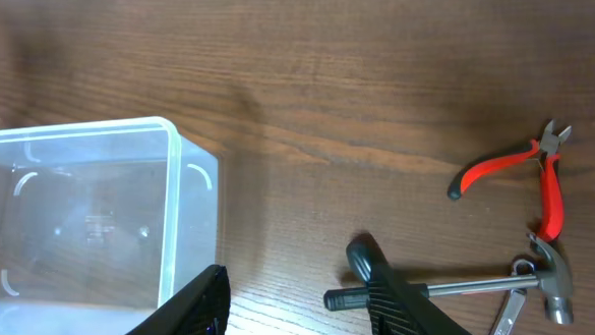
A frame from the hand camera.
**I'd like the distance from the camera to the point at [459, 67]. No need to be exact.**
31 cm.

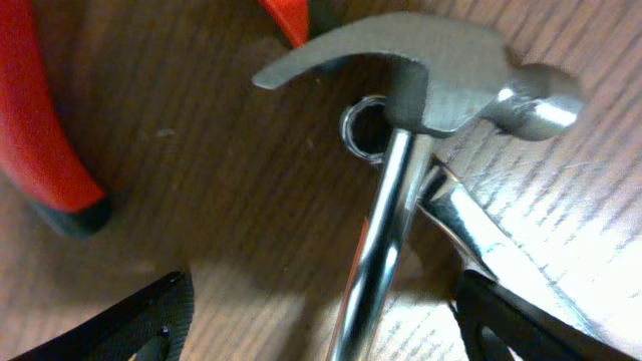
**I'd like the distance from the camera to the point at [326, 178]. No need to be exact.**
9 cm.

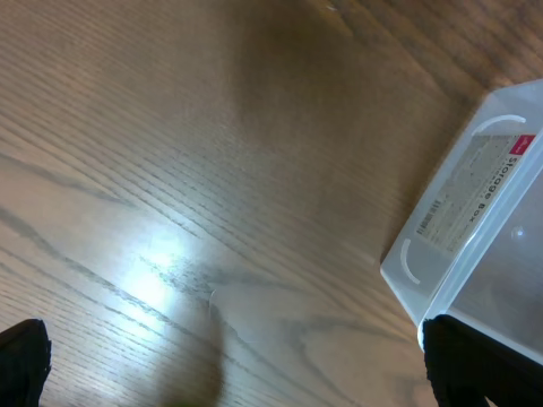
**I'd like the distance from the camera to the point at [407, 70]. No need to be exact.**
27 cm.

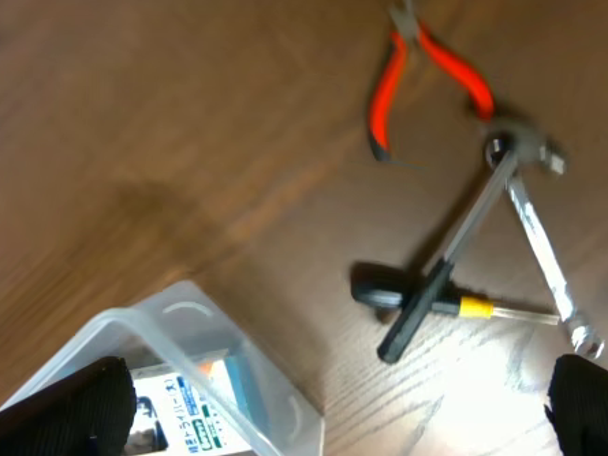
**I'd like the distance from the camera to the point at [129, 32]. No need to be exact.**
32 cm.

